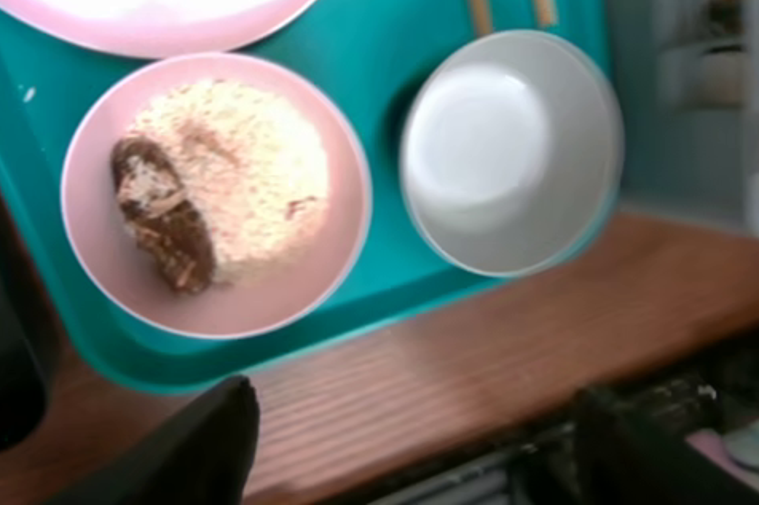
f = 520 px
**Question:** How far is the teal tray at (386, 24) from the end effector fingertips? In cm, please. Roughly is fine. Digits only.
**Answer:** 21

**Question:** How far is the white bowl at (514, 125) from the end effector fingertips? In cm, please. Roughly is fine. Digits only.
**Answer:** 22

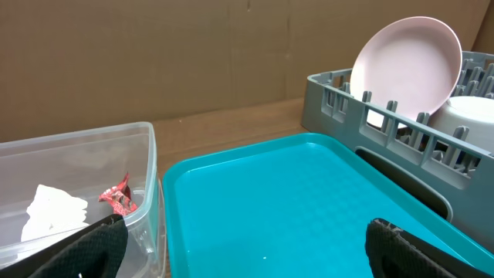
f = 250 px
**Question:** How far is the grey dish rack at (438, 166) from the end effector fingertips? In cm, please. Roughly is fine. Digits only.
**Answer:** 30

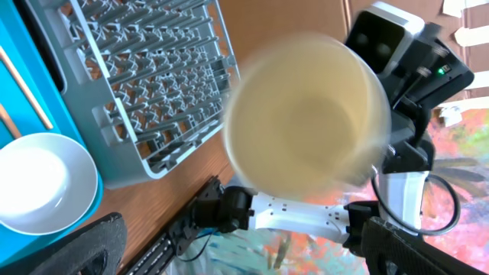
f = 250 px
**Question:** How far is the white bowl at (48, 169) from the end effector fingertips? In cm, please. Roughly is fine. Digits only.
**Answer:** 35

